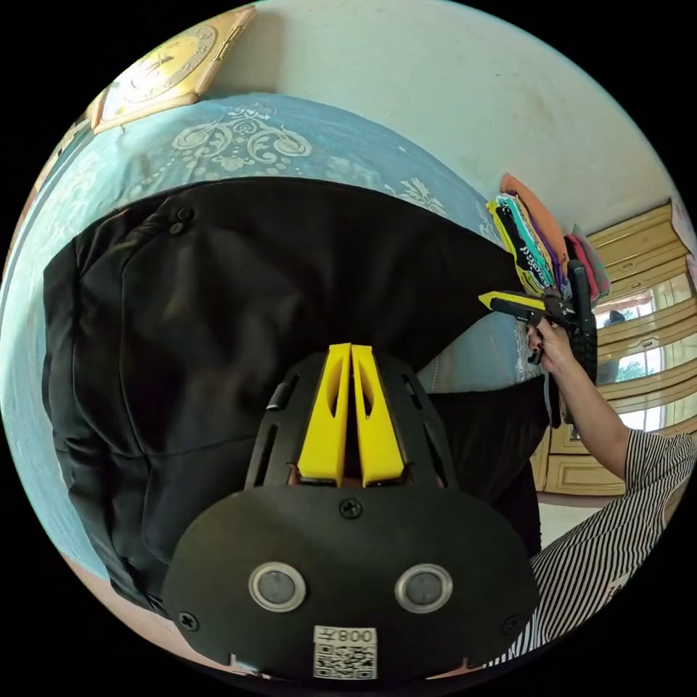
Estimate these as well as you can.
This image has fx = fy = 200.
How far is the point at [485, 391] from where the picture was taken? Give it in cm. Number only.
33.1
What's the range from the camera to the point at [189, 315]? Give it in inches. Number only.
5.7
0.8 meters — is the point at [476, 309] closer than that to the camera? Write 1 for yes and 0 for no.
1
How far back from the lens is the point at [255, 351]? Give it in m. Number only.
0.157
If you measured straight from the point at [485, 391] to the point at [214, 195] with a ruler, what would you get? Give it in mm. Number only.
515
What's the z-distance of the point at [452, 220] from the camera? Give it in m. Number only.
0.429
